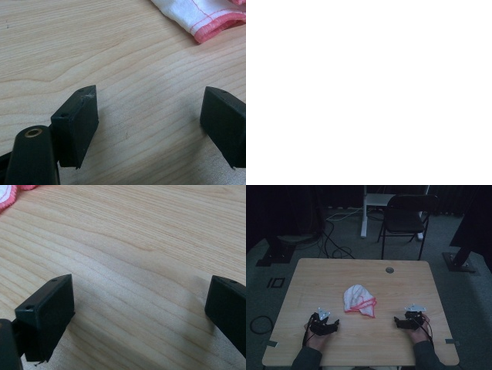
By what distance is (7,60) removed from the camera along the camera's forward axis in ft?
0.43

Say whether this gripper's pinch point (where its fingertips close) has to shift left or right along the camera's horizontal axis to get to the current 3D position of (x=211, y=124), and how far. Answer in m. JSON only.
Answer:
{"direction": "right", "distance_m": 0.026}

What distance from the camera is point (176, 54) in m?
0.13

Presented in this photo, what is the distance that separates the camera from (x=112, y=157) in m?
0.09

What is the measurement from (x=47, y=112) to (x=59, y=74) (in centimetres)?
2.9

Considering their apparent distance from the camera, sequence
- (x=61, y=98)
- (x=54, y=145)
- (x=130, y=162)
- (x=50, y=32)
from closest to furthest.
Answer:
1. (x=54, y=145)
2. (x=130, y=162)
3. (x=61, y=98)
4. (x=50, y=32)

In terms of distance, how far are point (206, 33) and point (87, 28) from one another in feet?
0.32

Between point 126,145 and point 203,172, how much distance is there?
0.147 ft

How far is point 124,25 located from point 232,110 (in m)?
0.11

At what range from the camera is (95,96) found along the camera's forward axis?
8.4 centimetres

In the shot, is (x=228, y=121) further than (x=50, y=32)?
No

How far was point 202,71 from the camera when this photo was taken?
0.12 meters

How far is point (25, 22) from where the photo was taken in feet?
0.50

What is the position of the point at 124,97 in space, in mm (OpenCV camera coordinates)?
(2, 3, 112)

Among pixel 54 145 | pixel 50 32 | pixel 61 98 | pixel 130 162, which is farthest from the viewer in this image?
pixel 50 32

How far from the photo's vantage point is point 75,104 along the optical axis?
0.07 m

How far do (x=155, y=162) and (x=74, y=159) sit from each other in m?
0.05

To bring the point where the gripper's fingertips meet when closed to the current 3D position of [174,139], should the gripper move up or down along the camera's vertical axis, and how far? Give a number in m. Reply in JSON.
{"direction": "down", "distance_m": 0.021}

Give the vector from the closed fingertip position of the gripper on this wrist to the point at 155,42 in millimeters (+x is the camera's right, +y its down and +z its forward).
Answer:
(8, -47, 22)

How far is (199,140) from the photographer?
0.10 metres

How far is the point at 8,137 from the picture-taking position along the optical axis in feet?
0.34

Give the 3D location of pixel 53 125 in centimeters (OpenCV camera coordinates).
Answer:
(-2.6, 1.2, 6.3)

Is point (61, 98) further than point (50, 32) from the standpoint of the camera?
No

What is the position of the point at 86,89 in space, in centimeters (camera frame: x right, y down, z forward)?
(-1.8, -0.1, 8.7)

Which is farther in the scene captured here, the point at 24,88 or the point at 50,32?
the point at 50,32

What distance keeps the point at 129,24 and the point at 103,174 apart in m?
0.12

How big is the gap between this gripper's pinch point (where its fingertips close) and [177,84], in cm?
2.3
